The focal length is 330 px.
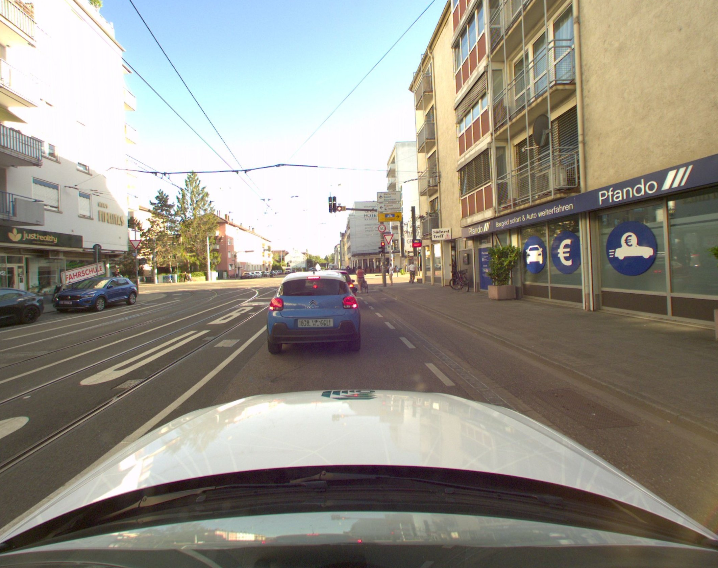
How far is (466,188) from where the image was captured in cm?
1419

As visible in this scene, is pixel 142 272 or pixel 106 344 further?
pixel 142 272

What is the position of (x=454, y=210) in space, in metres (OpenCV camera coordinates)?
(4.91, -3.76, 16.97)

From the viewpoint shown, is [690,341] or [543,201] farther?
[543,201]

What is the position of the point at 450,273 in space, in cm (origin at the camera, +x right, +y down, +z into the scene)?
(519, -62, 1900)

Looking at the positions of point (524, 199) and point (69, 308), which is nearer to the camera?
point (524, 199)

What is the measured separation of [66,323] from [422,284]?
18.4 metres

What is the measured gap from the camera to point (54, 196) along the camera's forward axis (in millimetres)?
16950

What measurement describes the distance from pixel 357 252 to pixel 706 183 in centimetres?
6877

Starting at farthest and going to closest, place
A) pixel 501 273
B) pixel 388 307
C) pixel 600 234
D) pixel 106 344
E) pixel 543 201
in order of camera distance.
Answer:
1. pixel 388 307
2. pixel 501 273
3. pixel 543 201
4. pixel 600 234
5. pixel 106 344

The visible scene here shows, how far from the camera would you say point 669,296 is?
674 centimetres

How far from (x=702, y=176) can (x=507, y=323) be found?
13.2ft

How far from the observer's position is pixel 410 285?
72.5 ft

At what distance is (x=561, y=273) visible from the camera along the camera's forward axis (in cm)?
977

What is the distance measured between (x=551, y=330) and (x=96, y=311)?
1784cm

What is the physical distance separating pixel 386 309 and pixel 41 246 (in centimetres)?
1826

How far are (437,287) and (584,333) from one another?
12.6 meters

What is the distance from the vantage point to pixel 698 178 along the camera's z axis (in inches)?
218

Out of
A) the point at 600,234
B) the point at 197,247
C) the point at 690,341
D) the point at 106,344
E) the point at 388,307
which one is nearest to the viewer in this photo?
the point at 690,341

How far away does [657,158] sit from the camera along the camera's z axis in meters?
6.64

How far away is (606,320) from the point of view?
7174 millimetres

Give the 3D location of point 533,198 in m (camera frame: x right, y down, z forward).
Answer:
(5.08, -2.50, 9.69)

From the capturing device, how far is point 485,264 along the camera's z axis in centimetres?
1427
